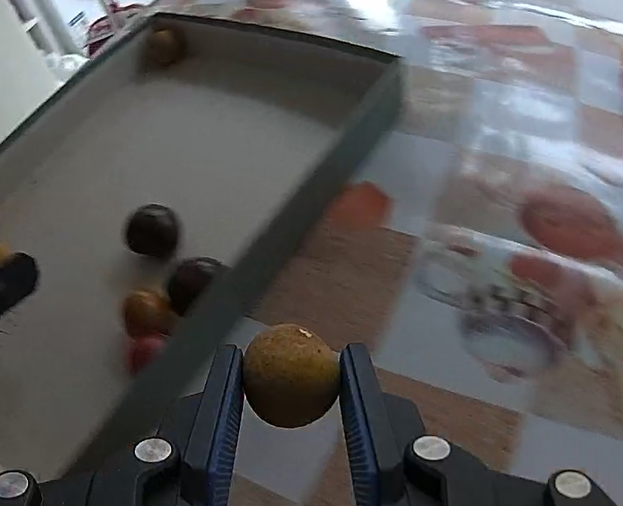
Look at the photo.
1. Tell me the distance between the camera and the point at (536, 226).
8.1 in
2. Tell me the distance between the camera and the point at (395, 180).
9.2 in
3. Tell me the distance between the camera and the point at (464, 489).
2.6 in
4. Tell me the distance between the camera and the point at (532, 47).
11.0 in
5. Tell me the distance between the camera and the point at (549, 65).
10.5 in
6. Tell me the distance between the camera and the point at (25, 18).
42.9 in
